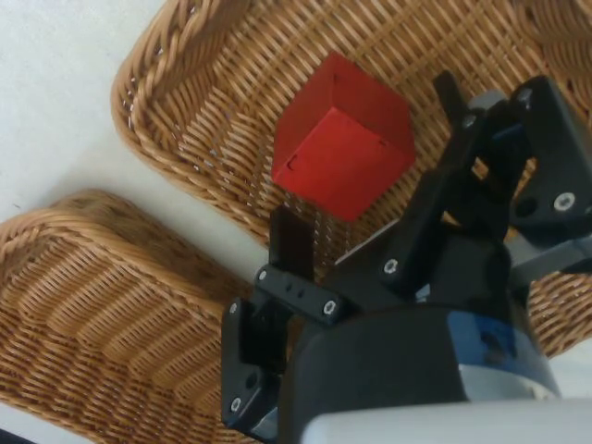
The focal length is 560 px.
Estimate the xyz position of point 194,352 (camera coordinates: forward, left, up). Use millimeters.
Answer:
(455, 83, -98)

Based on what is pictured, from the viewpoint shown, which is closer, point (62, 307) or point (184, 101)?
point (184, 101)

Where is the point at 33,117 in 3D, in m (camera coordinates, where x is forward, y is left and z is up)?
(0.324, 0.151, 0.066)

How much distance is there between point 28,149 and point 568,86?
0.304 m

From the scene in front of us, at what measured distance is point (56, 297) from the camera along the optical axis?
16.26 inches

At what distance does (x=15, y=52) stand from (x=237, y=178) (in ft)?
0.446

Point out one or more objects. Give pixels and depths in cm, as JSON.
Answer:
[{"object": "cube", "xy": [342, 148], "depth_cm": 24.3}]

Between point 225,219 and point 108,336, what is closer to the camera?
point 225,219

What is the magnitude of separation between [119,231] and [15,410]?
0.338m

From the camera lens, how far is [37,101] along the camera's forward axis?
1.040 feet

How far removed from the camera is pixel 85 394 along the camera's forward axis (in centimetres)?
44.8

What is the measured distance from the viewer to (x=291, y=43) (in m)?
0.275

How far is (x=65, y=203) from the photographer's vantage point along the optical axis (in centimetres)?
33.8

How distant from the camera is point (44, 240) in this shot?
37.2cm

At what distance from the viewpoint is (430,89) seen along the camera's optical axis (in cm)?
28.8

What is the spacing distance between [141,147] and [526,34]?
0.620 feet

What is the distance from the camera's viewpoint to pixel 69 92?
0.313 m

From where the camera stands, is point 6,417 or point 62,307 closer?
point 62,307
